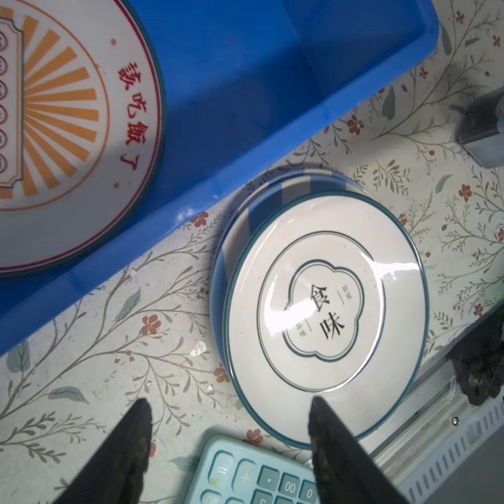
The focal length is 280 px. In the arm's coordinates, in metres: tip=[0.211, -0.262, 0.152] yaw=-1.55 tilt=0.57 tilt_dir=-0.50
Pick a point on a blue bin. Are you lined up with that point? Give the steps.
Blue bin: pixel (267, 67)
Spot straight below the gripper: (171, 324)
Gap right in the picture: about 0.080 m
Gap up in the picture: about 0.204 m
Picture right, in the arm's axes = (cos(yaw), sin(yaw)) = (cos(-1.55), sin(-1.55)) = (0.021, -1.000)
Picture up, in the arm's axes = (-sin(yaw), cos(yaw)) = (1.000, 0.021)
Move = gap right * picture right + gap up * picture up = 0.080 * (0.021, -1.000) + 0.204 * (1.000, 0.021) = (0.206, -0.076) m
New position = tip + move = (0.211, -0.262) + (0.206, -0.076) = (0.417, -0.338) m
Distance to move = sqrt(0.206^2 + (-0.076)^2) = 0.220 m
Lined up (within 0.02 m)? 0.220 >= 0.02, so no
